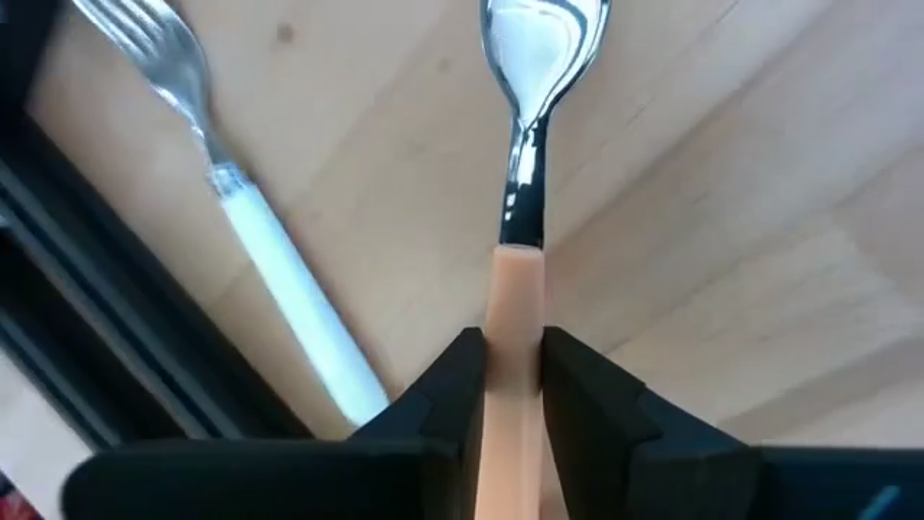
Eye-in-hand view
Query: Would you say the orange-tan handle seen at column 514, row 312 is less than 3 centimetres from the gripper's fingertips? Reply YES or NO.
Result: YES.
